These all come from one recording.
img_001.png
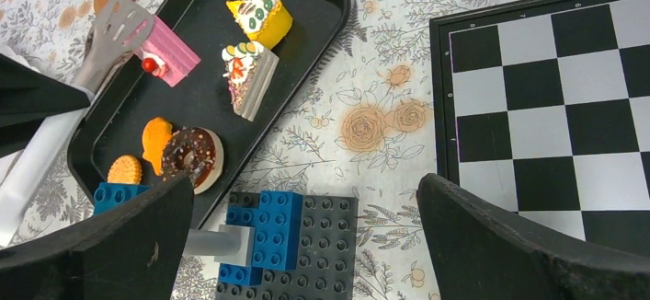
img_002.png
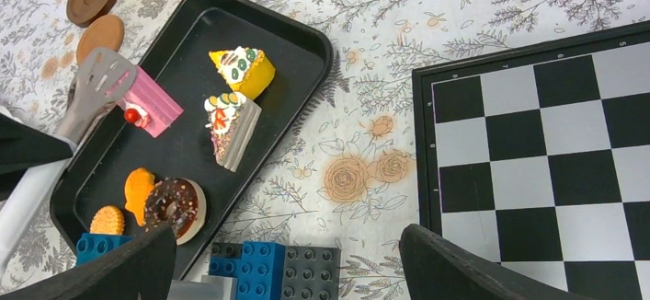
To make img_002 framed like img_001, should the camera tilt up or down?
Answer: Down.
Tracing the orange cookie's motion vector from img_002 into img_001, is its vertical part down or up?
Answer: Up.
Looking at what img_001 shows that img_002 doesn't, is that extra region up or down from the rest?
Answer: Down.
